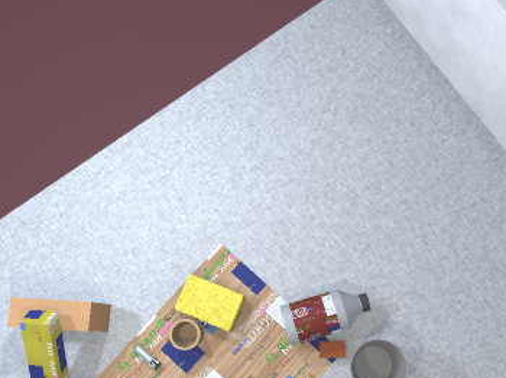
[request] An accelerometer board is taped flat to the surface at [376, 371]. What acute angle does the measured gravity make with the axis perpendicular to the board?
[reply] About 0 degrees.
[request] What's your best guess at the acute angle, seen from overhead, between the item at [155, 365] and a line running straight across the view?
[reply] About 42 degrees.
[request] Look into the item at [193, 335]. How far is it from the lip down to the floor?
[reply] About 4 centimeters.
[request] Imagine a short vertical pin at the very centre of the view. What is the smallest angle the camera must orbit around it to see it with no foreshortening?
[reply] About 75 degrees.
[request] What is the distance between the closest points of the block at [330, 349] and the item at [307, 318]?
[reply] About 1 centimeter.
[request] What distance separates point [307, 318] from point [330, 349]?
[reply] About 8 centimeters.
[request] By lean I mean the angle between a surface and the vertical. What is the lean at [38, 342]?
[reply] About 55 degrees.
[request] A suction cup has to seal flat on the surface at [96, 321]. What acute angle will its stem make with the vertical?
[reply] About 89 degrees.
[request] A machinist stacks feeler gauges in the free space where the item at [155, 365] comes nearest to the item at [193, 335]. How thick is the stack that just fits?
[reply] About 5 centimeters.
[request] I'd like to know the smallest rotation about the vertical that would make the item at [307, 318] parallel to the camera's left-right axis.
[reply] About 16 degrees.
